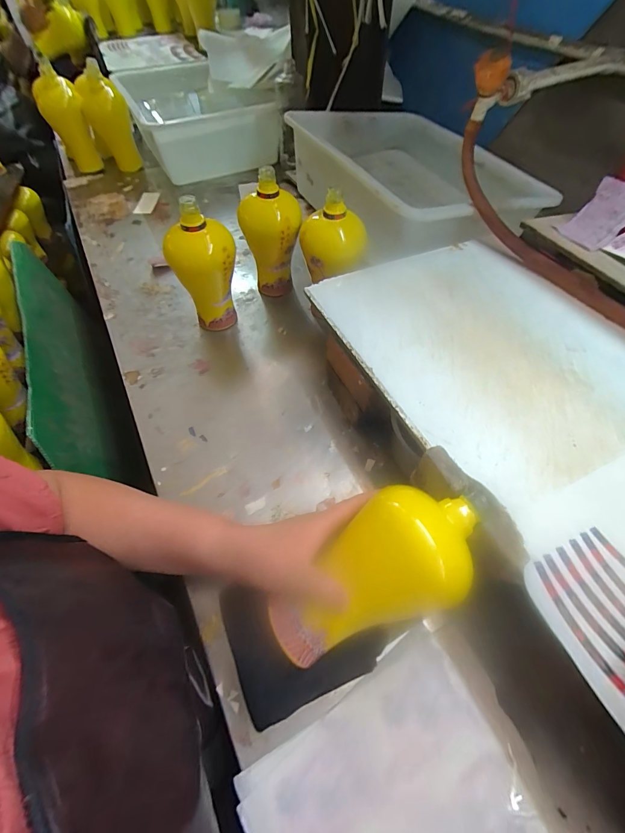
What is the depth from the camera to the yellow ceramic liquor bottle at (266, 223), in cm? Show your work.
Edge pixels: (258, 172), (292, 284)
Physical span across the line of sight ≈ 21.0 cm
Apparent span = √((292 − 258)² + (284 − 172)²) = 117 px
Focal length ≈ 360 px
Distance from the camera = focal length × physical span ÷ apparent span = 360 × 21.0 ÷ 117 = 64.6 cm
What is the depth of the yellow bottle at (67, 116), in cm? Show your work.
Edge pixels: (40, 58), (97, 174)
Physical span across the line of sight ≈ 30.1 cm
Apparent span = √((97 − 40)² + (174 − 58)²) = 129 px
Distance from the camera = focal length × physical span ÷ apparent span = 360 × 30.1 ÷ 129 = 84.0 cm
